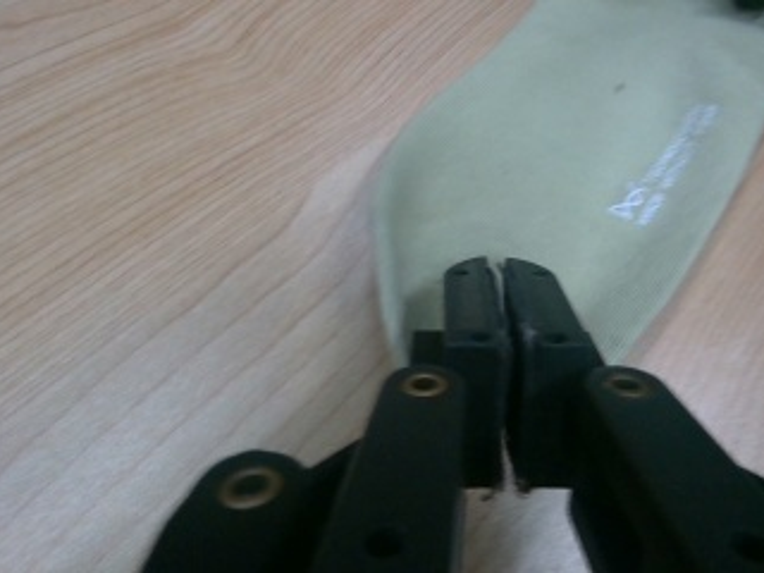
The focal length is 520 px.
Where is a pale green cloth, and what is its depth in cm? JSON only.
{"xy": [564, 165], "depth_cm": 12.3}
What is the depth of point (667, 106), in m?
0.14
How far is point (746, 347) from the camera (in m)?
0.12
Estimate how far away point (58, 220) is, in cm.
11.4
